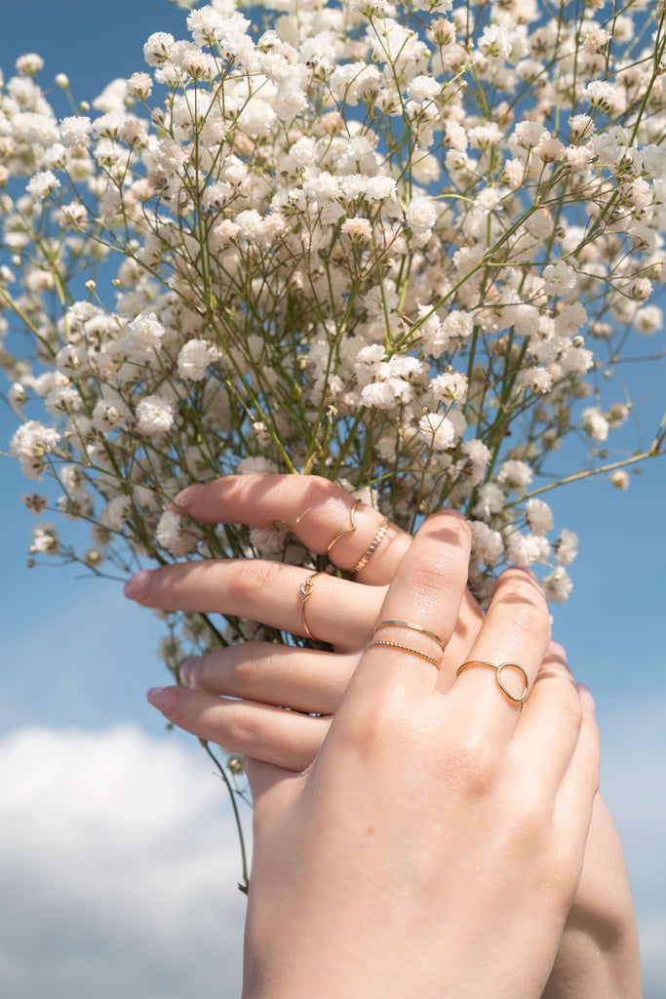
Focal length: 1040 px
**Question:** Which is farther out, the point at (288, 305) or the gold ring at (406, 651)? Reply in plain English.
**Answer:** Given the point at (288, 305) and the gold ring at (406, 651), the farther one from the lens is the point at (288, 305).

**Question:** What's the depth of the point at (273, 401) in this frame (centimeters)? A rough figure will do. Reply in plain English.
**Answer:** Seen from the camera, the point at (273, 401) lies at a depth of 29 cm.

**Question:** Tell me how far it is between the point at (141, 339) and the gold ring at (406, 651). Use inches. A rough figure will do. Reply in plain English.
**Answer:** Between the point at (141, 339) and the gold ring at (406, 651), the distance is 4 in.

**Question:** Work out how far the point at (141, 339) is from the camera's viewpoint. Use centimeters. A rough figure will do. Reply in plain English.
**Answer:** In this image, the depth of the point at (141, 339) is roughly 28 cm.

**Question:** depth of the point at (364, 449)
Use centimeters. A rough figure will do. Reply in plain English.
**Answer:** The distance from the camera to the point at (364, 449) is 29 cm.

